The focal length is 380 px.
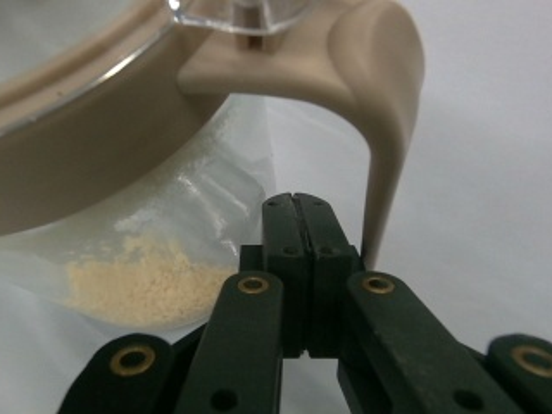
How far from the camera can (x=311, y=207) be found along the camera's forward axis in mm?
98

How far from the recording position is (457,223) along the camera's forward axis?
0.411 ft

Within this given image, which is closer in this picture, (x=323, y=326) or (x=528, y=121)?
(x=323, y=326)

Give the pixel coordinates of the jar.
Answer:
(159,214)

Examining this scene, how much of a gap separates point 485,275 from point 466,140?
0.05 metres

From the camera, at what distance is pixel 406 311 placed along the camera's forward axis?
6.4 centimetres

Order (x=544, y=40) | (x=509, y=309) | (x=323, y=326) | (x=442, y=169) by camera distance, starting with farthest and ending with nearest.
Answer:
1. (x=544, y=40)
2. (x=442, y=169)
3. (x=509, y=309)
4. (x=323, y=326)

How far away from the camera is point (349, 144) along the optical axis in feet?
0.47

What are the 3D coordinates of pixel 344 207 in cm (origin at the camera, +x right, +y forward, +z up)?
(2.1, 12.0, 0.0)

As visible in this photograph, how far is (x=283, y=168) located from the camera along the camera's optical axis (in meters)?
0.14

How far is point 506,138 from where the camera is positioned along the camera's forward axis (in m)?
0.14

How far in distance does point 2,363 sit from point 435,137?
0.549 ft

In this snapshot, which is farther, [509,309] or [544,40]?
[544,40]

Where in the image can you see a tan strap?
(382, 130)

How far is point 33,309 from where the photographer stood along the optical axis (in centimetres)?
11.9

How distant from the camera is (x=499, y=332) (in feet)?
0.36

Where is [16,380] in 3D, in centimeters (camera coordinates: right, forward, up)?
(-8.0, 11.3, -5.4)

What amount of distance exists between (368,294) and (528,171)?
9.9cm
